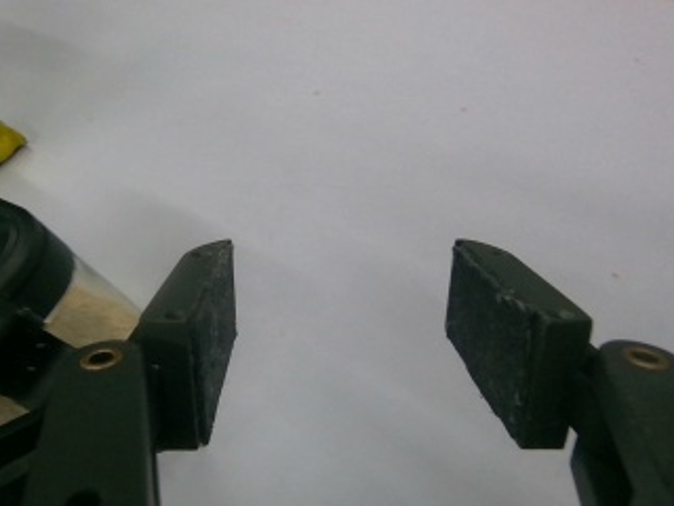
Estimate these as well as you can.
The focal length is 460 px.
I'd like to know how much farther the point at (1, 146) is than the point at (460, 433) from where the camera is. about 12.1 cm
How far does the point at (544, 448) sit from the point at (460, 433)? about 8.7 cm
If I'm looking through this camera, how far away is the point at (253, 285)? about 20.7 cm
